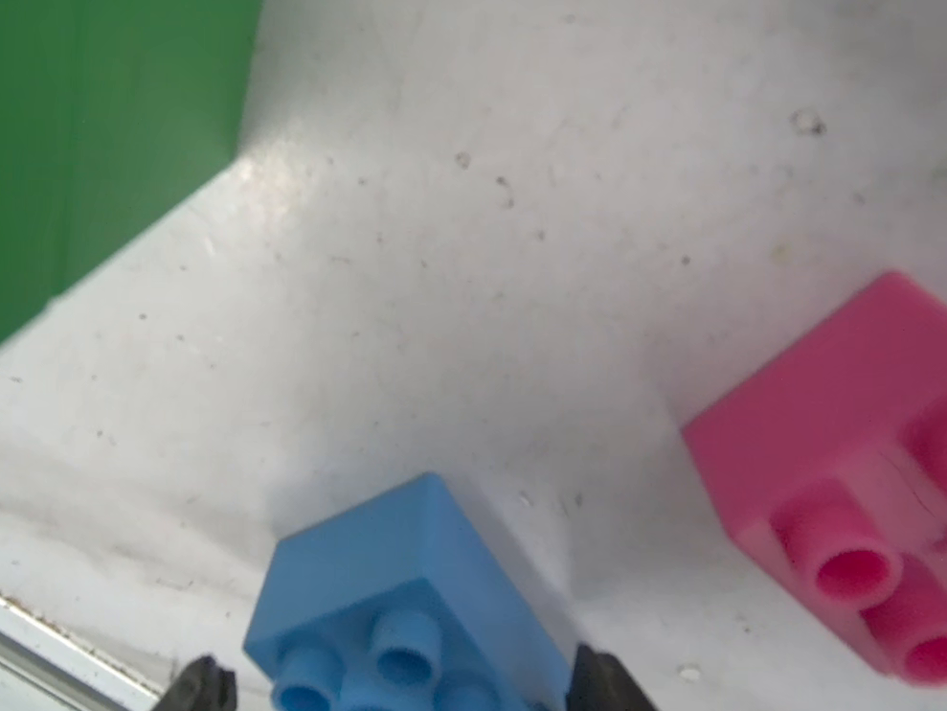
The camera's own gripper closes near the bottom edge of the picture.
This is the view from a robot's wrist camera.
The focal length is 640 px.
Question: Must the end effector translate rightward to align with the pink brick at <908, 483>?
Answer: yes

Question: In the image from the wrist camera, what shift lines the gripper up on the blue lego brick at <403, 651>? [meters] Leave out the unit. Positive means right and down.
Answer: (+0.000, -0.012)

